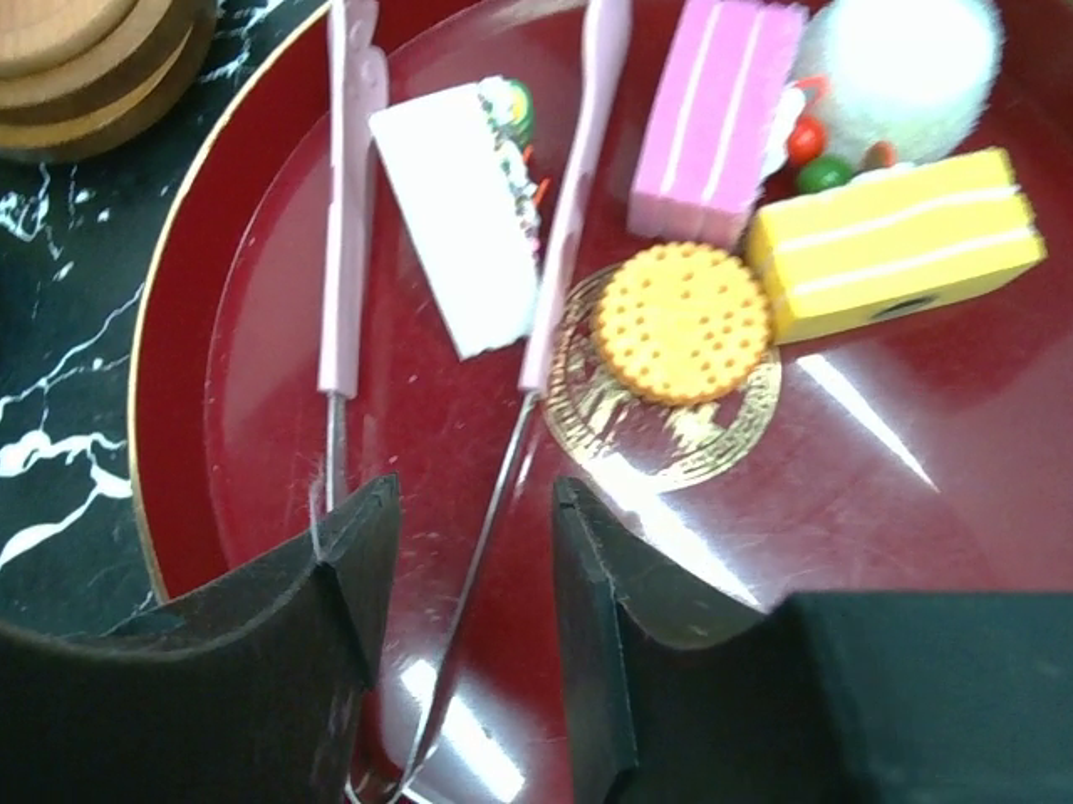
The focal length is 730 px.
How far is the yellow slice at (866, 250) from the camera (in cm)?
17.9
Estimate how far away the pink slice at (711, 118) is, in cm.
19.5
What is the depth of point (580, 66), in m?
0.236
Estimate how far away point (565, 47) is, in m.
0.238
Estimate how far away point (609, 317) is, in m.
0.207
